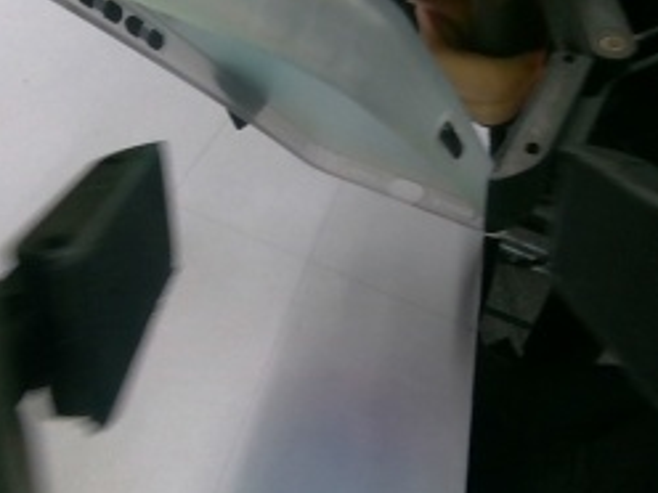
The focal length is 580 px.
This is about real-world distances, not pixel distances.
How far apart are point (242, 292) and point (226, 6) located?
235 mm

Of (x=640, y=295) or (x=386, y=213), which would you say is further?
(x=386, y=213)

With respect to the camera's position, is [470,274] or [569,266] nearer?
[569,266]

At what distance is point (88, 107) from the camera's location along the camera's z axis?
37.7 centimetres

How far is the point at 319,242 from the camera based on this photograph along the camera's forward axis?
35.9cm

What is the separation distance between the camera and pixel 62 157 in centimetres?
34.1

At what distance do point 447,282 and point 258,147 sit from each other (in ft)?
0.521

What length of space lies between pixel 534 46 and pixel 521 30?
0.44 inches

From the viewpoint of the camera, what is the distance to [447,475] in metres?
0.280

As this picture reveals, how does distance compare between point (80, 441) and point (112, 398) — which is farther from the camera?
point (80, 441)

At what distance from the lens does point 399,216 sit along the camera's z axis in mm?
399

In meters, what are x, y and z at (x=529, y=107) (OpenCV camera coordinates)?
(0.045, -0.031, 0.128)

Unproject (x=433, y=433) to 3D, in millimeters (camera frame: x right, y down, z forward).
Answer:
(53, 94, 293)

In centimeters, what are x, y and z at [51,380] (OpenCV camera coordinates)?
(-3.9, 1.9, 8.1)

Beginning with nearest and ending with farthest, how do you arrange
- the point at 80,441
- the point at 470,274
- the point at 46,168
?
the point at 80,441, the point at 46,168, the point at 470,274

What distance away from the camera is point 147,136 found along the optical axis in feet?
1.235

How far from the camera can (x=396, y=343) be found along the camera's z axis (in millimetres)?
324

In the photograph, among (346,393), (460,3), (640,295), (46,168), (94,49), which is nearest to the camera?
(640,295)

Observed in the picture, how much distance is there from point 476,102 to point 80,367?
0.191 meters

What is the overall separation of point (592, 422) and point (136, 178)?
0.307 metres

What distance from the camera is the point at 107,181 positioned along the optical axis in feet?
0.307

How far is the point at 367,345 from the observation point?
317mm

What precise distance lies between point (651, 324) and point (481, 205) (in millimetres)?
49
